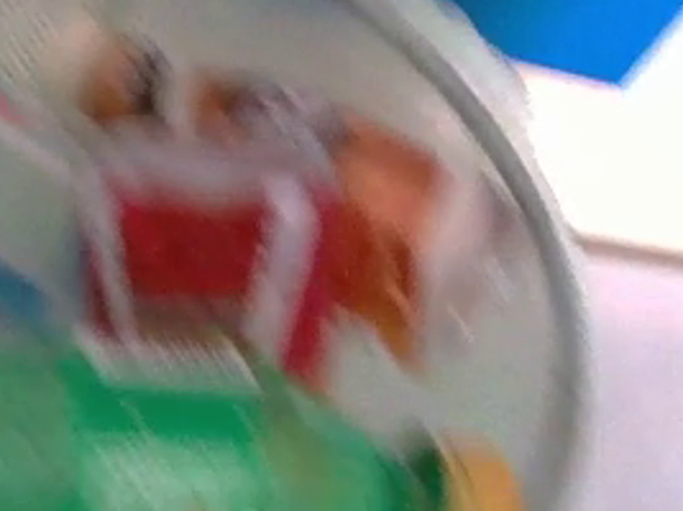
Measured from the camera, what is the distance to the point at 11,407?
178 millimetres

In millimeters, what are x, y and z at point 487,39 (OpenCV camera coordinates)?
(85, -126, 606)

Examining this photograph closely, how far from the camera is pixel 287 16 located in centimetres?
32.2

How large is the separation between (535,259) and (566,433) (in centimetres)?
5.4

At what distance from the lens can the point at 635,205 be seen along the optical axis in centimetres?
75.6

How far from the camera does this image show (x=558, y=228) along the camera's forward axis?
11.65 inches

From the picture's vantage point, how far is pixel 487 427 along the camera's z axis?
29.0 cm

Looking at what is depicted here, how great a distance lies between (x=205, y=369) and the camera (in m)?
0.199

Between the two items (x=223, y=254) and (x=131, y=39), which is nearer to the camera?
(x=223, y=254)

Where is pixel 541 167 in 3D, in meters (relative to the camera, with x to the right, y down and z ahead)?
(0.059, -0.026, 0.307)

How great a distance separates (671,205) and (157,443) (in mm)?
645

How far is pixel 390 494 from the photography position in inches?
8.49

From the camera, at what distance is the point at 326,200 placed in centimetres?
23.0

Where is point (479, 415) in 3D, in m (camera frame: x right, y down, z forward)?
(0.040, 0.047, 0.294)

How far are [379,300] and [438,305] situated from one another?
15 millimetres

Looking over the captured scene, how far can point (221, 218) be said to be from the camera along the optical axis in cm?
22.0

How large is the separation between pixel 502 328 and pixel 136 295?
4.84 inches

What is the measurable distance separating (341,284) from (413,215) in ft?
0.087

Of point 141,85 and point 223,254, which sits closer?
point 223,254

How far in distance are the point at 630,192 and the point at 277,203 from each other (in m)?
0.567
